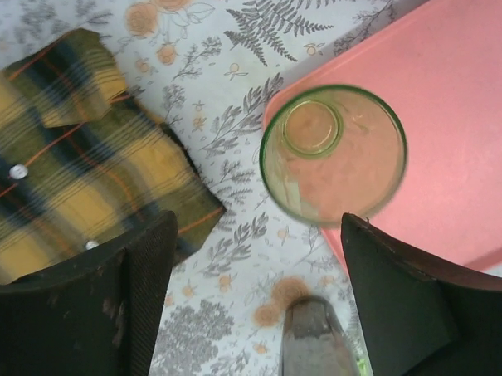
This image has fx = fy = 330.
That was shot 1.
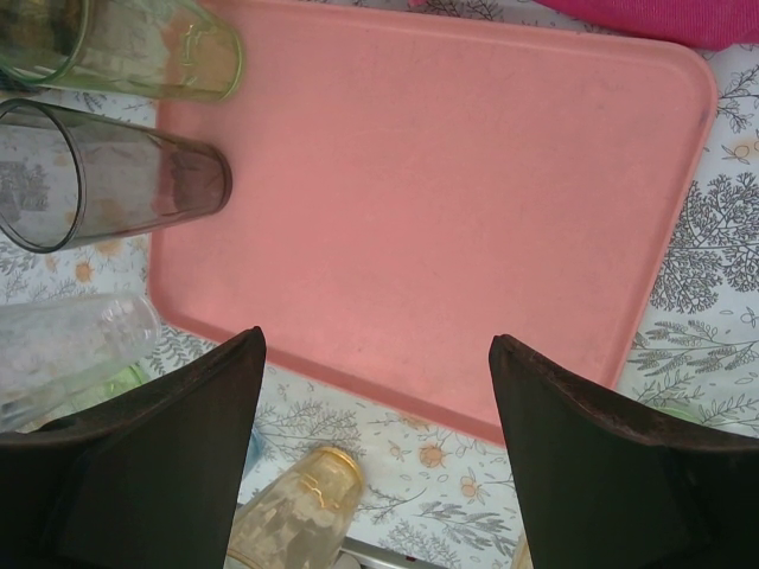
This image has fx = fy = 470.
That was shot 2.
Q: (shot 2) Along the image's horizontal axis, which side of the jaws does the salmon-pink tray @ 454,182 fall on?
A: Right.
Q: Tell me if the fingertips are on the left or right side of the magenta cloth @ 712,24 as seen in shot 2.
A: Left.
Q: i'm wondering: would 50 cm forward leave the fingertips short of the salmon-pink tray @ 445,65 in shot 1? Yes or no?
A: No.
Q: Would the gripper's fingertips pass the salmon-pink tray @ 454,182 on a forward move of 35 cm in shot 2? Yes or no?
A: Yes.
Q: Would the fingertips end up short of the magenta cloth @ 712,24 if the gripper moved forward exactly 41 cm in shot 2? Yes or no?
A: No.
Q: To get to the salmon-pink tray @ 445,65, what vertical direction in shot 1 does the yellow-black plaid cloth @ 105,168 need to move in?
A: Up.
